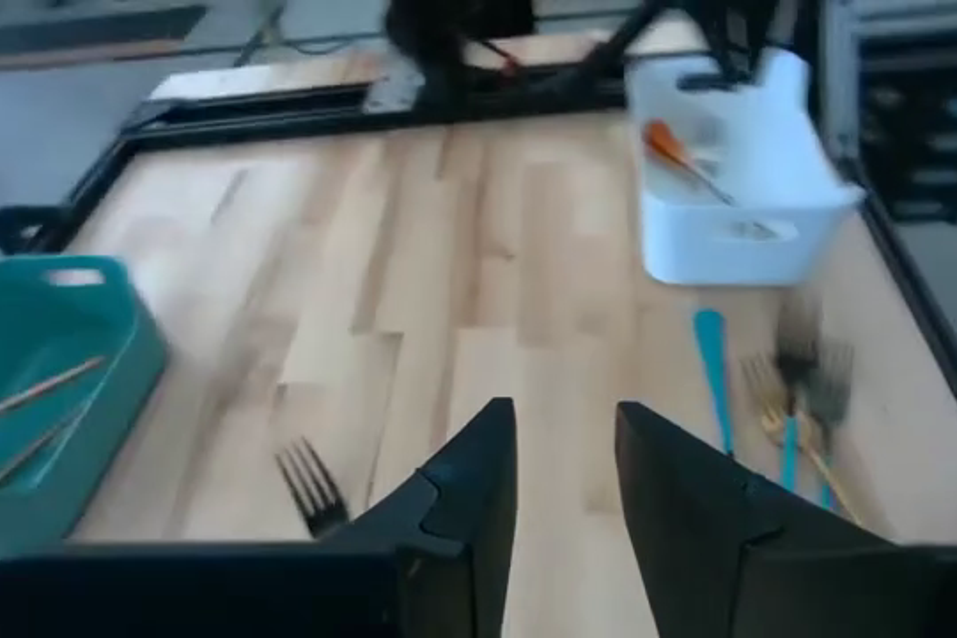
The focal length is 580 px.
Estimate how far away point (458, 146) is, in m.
0.587
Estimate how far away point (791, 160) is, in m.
0.454
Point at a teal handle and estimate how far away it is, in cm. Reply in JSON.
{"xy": [709, 319], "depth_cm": 40.8}
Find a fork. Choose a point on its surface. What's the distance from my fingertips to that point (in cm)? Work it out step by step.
Where the fingertips would meet: at (568, 425), depth ≈ 11.0 cm
Fork: at (316, 493), depth ≈ 36.1 cm
Ahead = object depth - fingertip depth = 36.1 - 11.0 = 25.1 cm
Right of the fingertips ≈ -13.6 cm
Down from the fingertips ≈ 8.7 cm
Distance = √(ahead² + right² + down²) = √(25.1² + (-13.6)² + 8.7²) = 29.8 cm
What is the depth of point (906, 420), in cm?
34.6
